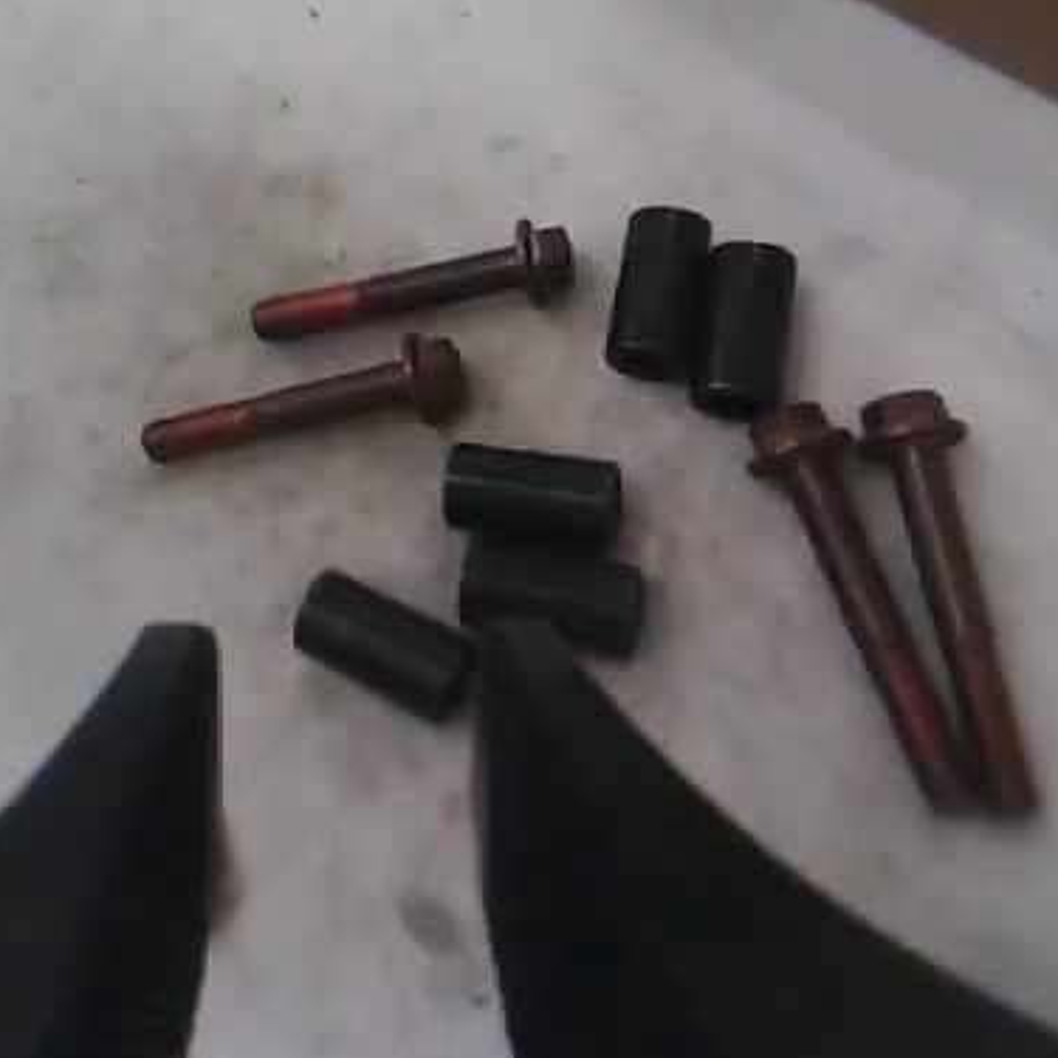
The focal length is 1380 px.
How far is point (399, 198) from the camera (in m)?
0.33
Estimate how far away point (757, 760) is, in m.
0.26
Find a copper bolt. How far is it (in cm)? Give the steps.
Location: (802, 444)
Opposite edges: (777, 410), (964, 764)
Size in pixels = √((964 − 777)² + (764 − 410)²) = 400 px
Real size ≈ 7.0 cm
Depth = focal length × real size / size in pixels = 1380 × 7.0 / 400 = 24.1 cm
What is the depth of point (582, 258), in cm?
30.8
